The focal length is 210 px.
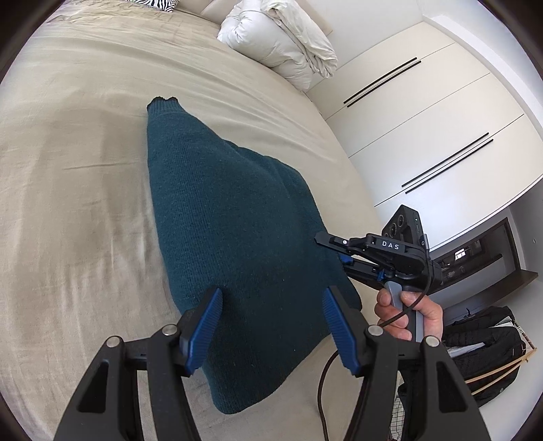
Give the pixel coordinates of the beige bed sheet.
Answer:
(75, 204)

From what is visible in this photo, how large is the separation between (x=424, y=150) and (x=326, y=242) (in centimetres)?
176.4

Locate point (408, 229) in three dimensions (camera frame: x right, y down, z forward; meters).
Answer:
(0.195, -0.006, 0.250)

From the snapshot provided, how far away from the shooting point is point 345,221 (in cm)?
50.7

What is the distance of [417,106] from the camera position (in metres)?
1.263

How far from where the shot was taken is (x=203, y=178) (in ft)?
0.525

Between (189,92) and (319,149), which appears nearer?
(189,92)

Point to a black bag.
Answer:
[485, 349]

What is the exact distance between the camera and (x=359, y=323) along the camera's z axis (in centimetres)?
8.1

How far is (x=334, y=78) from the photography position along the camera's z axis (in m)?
1.755

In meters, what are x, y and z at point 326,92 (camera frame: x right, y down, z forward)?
(0.599, -1.531, 1.830)

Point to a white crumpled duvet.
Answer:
(282,44)

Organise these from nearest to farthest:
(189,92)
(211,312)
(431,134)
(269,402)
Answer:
1. (211,312)
2. (269,402)
3. (189,92)
4. (431,134)

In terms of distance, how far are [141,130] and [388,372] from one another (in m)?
0.281

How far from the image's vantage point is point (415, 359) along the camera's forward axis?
0.057 meters

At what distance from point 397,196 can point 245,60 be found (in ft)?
4.876

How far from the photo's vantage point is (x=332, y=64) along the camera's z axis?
0.854 metres

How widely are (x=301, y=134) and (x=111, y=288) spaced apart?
621 mm

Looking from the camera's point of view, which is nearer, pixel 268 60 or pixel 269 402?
pixel 269 402

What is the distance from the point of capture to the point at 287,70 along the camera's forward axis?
34.51 inches

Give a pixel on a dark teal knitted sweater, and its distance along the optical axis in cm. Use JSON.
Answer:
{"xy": [231, 231], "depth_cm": 16.8}
